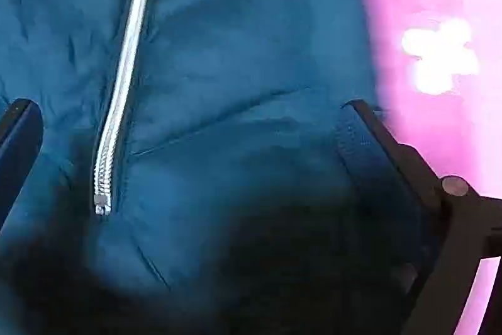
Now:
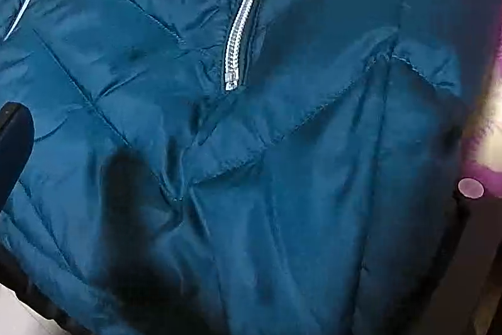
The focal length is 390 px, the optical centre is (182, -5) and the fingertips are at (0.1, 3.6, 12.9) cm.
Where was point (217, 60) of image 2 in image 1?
[84, 176]
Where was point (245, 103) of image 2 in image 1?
[131, 239]
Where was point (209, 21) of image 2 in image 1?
[70, 126]
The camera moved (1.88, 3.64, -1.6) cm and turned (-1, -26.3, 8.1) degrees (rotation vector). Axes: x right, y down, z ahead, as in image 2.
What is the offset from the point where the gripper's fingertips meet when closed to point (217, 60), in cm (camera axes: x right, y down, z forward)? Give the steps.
Match in image 1: (84, 176)
Lens distortion: too large to triangulate
Depth ~ 14.5 cm
Right of the camera = (x - centre x) * depth / focal length = (217 - 182) * 14.5 / 390 = 1.3 cm
Down from the camera = (y - centre y) * depth / focal length = (60 - (-5)) * 14.5 / 390 = 2.4 cm
Offset = (right, down, depth) - fingertips = (1.3, 2.4, 14.5) - (0.1, 3.6, 12.9) = (1.2, -1.2, 1.6) cm
Would closing now pinch that exact spot? no
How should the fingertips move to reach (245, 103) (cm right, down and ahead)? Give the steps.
Match in image 1: (131, 239)
Lens distortion: too large to triangulate
Depth ~ 11.4 cm
Right of the camera ~ 1.9 cm
Down from the camera ~ 3.3 cm
Offset = (right, down, depth) - fingertips = (1.9, 3.3, 11.4) - (0.1, 3.6, 12.9) = (1.8, -0.3, -1.5) cm
Would closing now pinch that exact spot? yes
